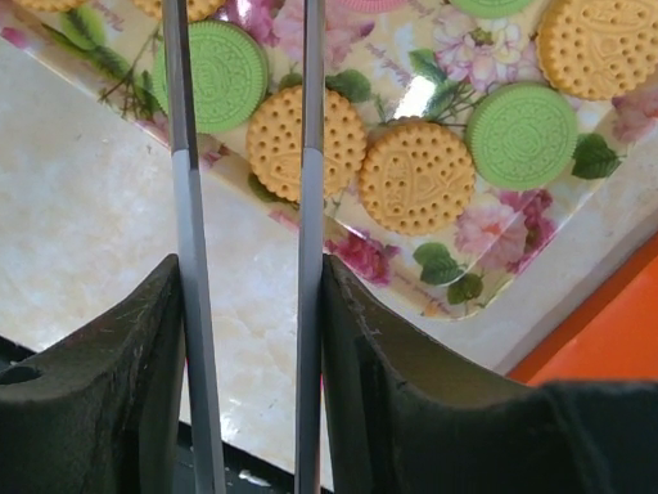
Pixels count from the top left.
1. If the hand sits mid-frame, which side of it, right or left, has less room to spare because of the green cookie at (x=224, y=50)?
left
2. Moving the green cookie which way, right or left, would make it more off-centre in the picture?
left
